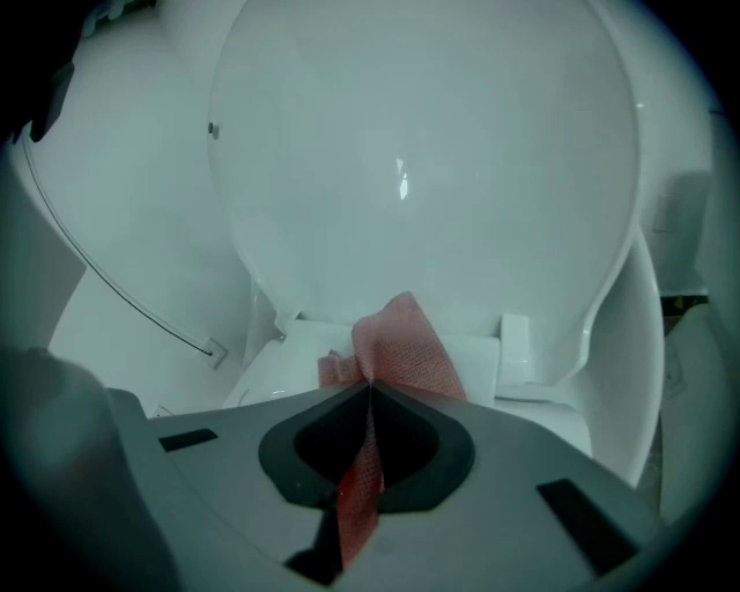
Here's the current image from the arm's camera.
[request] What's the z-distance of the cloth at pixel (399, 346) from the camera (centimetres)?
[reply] Around 12.0 cm.
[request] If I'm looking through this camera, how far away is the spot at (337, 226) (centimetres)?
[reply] Around 13.0 cm.
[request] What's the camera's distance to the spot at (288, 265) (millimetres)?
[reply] Around 184 mm.
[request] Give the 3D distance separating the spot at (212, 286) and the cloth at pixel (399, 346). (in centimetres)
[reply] Around 75.9 cm.
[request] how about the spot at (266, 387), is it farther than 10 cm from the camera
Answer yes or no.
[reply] Yes.
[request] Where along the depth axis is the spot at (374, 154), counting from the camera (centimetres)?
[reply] Around 8.6 cm.
